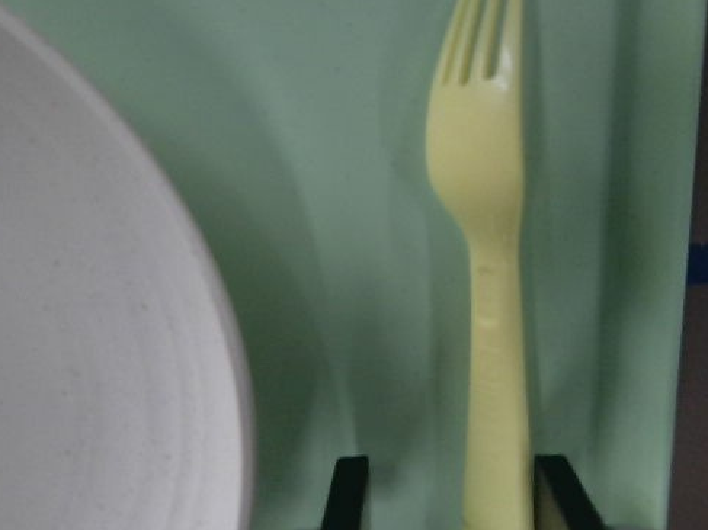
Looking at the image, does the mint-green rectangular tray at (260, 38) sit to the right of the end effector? No
